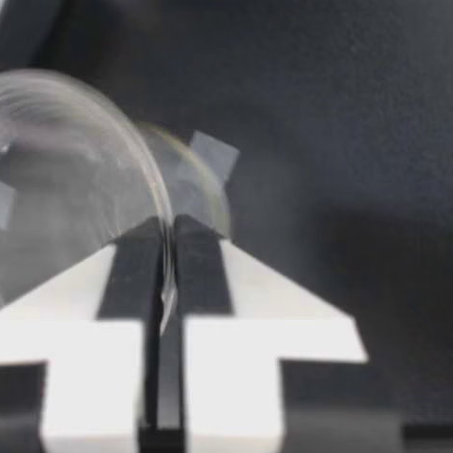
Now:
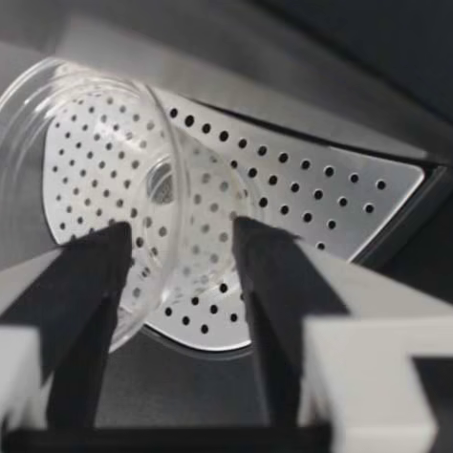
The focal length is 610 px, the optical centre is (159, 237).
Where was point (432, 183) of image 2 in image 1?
out of view
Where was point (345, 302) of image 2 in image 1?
on the gripper
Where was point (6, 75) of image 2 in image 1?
out of view
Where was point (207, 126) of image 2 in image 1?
out of view
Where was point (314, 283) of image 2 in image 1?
on the gripper
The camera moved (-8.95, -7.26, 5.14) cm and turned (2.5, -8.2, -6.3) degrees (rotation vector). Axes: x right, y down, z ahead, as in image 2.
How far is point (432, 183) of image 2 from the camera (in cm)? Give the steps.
Same point in image 1: out of view, so can't triangulate
Estimated depth ≈ 19.1 cm
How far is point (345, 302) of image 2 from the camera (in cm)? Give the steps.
Same point in image 1: it moves with the camera, so can't triangulate
Estimated depth ≈ 7.0 cm
